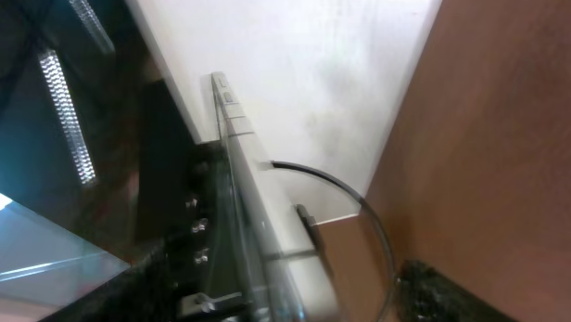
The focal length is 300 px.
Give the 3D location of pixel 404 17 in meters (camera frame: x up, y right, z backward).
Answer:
(0.204, 0.169, -0.422)

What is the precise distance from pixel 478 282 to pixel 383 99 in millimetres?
330

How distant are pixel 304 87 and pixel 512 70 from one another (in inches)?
10.91

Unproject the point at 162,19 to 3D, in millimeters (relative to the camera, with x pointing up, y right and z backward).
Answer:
(168, -145, -353)

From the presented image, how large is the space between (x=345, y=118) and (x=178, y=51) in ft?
1.05

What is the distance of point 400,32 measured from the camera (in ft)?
1.45

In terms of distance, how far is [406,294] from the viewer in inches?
3.51

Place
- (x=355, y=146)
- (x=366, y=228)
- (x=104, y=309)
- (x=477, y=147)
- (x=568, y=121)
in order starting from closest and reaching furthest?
(x=104, y=309)
(x=568, y=121)
(x=477, y=147)
(x=355, y=146)
(x=366, y=228)

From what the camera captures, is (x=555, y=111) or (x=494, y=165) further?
(x=494, y=165)

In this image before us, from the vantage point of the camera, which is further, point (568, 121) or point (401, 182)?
point (401, 182)

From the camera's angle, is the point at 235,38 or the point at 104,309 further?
the point at 235,38

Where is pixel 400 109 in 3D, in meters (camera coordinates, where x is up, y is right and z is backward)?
(0.096, 0.217, -0.564)

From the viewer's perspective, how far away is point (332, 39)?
432mm

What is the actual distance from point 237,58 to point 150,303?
1.271 feet

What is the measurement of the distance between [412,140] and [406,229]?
21.0 centimetres

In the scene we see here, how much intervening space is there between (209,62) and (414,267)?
39.7 cm

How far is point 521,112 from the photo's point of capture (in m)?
0.31

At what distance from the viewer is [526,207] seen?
0.33 m

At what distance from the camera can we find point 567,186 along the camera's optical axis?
0.915 ft

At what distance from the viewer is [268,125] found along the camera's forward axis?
551 millimetres

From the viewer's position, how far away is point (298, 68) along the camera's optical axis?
460 mm

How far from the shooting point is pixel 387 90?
539mm

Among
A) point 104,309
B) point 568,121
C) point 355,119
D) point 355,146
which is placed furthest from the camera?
point 355,146
